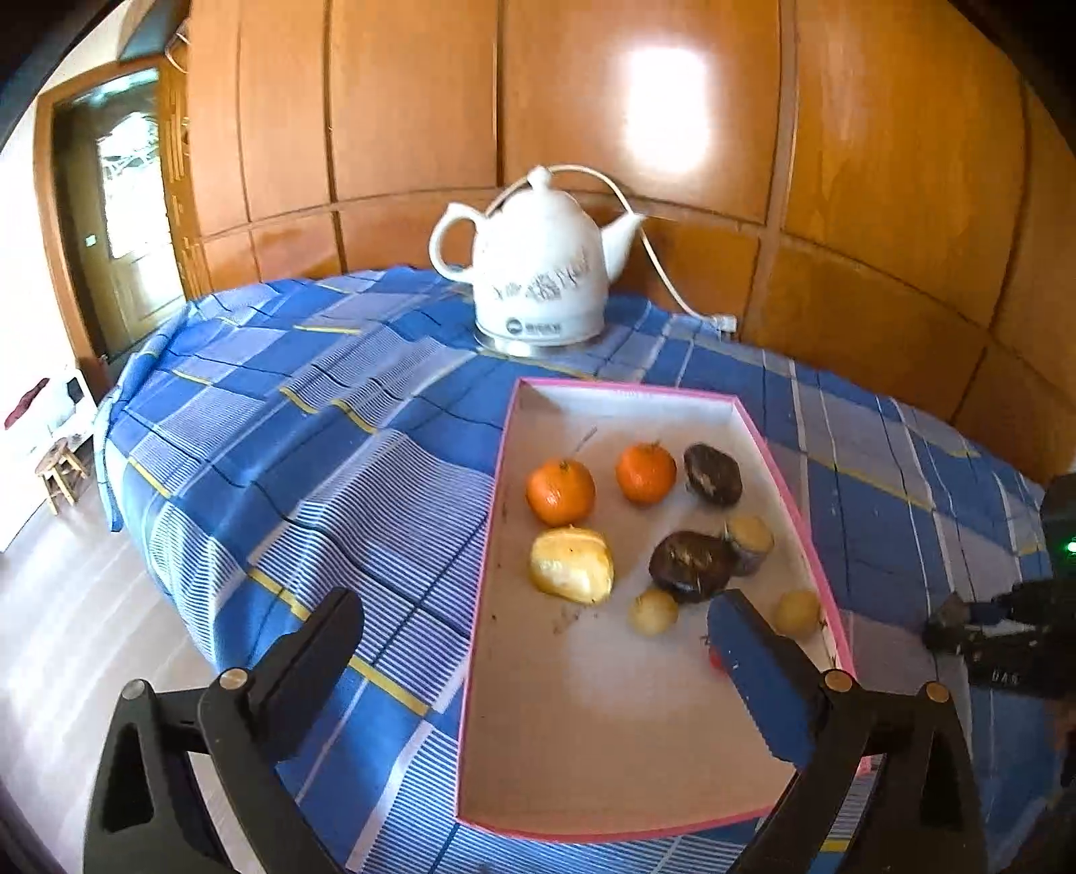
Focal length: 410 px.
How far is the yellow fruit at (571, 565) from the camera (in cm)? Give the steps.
True span ≈ 4.0 cm
Edges: (566, 600), (578, 527)
Span in pixels = √((578 − 566)² + (600 − 527)²) = 74 px
Depth = focal length × true span ÷ span in pixels = 410 × 4.0 ÷ 74 = 22.2 cm
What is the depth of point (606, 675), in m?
0.183
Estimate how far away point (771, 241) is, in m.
0.410
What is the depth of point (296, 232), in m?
0.710
